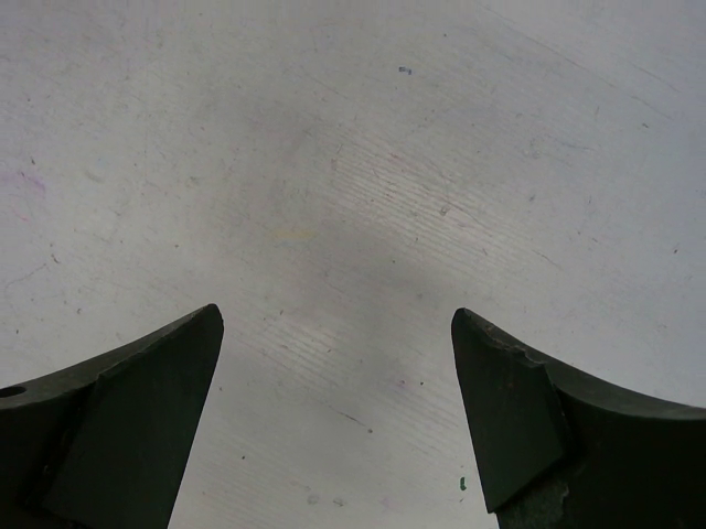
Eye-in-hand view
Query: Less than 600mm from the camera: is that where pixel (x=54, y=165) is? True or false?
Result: true
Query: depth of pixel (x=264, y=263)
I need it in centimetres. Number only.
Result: 24.4
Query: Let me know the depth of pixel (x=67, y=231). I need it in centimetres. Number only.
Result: 24.9
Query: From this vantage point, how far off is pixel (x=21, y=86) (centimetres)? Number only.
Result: 24.3
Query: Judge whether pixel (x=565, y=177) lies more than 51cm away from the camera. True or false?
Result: false
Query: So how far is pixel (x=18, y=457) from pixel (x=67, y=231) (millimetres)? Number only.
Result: 228
